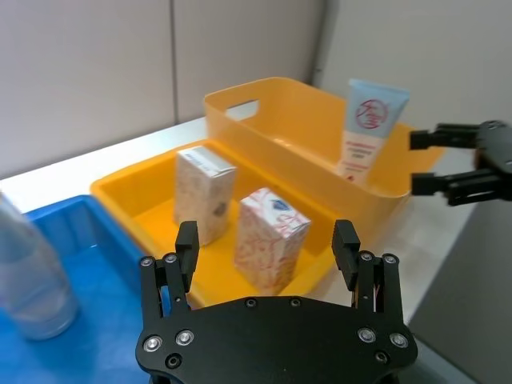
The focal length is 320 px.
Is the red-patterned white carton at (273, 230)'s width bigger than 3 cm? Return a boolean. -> true
